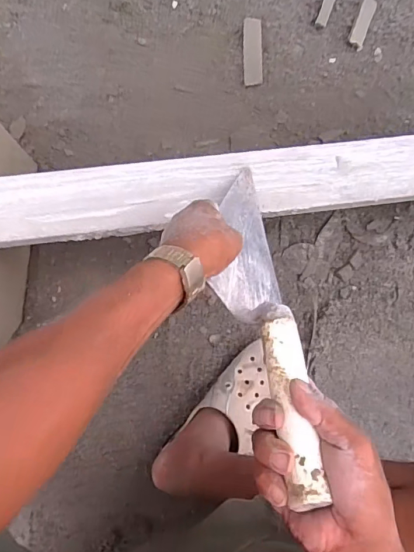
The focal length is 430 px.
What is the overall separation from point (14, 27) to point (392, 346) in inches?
32.49

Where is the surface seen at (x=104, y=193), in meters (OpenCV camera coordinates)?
(-0.122, -0.098, 0.514)

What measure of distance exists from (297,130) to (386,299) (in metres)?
0.324

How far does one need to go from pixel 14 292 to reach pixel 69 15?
46.6 centimetres

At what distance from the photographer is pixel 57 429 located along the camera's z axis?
10.17 inches

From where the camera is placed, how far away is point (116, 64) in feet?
2.439

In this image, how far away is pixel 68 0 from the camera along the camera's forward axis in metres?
0.721

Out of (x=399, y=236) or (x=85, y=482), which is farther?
(x=399, y=236)

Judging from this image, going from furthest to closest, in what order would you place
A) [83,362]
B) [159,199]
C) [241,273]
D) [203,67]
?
1. [203,67]
2. [159,199]
3. [241,273]
4. [83,362]

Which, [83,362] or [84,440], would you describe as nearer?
[83,362]

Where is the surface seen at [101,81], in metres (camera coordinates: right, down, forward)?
(-0.179, -0.330, 0.740)

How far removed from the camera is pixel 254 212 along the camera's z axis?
0.512m

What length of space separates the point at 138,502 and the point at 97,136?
60.9 centimetres

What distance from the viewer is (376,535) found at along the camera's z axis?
28.4 centimetres

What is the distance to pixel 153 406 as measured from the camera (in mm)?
706

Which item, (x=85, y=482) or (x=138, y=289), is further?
(x=85, y=482)

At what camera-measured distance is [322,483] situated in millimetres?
296

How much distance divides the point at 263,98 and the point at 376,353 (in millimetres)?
473

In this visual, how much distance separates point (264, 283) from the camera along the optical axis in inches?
19.04

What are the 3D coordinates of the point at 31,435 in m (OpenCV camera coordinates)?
(-0.100, 0.091, 0.244)

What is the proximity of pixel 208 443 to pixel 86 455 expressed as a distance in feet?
0.724

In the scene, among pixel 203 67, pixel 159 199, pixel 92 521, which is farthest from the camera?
pixel 203 67

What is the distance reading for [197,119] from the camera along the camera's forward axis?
74.4 centimetres
